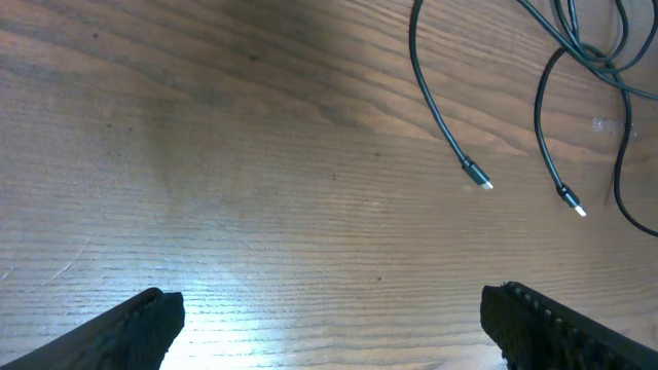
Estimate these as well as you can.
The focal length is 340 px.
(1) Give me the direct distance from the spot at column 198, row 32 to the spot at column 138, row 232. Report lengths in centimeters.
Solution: 12.2 centimeters
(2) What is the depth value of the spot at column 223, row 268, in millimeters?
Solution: 205 millimeters
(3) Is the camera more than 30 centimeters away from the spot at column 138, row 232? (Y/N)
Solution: N
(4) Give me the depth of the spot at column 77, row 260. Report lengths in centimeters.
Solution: 17.5 centimeters
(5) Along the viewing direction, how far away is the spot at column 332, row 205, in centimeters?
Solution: 23.3 centimeters
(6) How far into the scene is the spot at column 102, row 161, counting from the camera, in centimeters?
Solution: 17.9 centimeters
